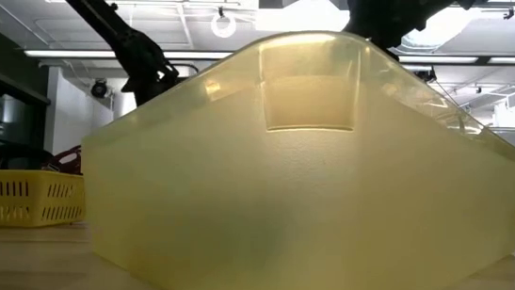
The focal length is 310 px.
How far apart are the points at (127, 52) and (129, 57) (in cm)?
1.1
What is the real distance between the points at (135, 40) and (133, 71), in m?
0.052
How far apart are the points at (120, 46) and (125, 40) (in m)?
0.014
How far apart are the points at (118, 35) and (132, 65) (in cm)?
5.1
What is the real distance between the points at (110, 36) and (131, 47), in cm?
4.2
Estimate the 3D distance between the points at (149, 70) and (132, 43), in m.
0.048
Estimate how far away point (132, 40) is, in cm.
51.2
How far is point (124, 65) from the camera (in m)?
0.552
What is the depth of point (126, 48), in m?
0.507
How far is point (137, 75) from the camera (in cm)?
55.0
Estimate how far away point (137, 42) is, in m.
0.517
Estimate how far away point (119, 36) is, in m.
0.513
